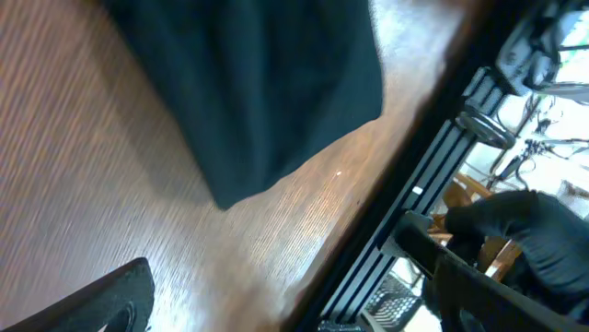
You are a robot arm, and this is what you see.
Prompt: Check the photo: how much farther is the point at 178,256 than the point at 529,305, in centimetres?
Response: 13.4

Prompt: Check the photo: how much farther is the point at 189,270 than the point at 180,67, in centimetres?
Response: 6.9

Prompt: In this picture, how far from the camera is the point at 479,94, in centimetres?
Response: 23.9

Prompt: Compute the depth of the point at 418,134 in camera coordinates. Give it in centimetres.
Response: 25.0

Prompt: Is the point at 320,243 more distant from the camera than 50 cm?
Response: no

